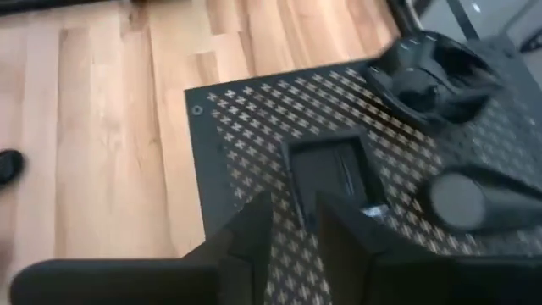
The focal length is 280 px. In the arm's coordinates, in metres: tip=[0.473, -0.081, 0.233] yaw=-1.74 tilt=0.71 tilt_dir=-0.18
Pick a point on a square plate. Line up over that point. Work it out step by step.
Square plate: pixel (326, 169)
Spot straight below the gripper: (282, 227)
Offset right in the picture ≈ 0.033 m
Offset up in the picture ≈ 0.040 m
Picture right, in the arm's axes = (cos(yaw), sin(yaw)) = (cos(-1.74), sin(-1.74)) = (-0.168, -0.986)
Picture up, in the arm's axes = (-sin(yaw), cos(yaw)) = (0.986, -0.168)
Move = offset right × picture right + offset up × picture up = 0.033 × (-0.168, -0.986) + 0.040 × (0.986, -0.168) = (0.034, -0.039) m
New position = tip + move = (0.473, -0.081) + (0.034, -0.039) = (0.507, -0.120) m
Length of the move = √(0.034² + (-0.039)²) = 0.052 m
Lined up already (within 0.02 m)? 0.052 ≥ 0.02, so no
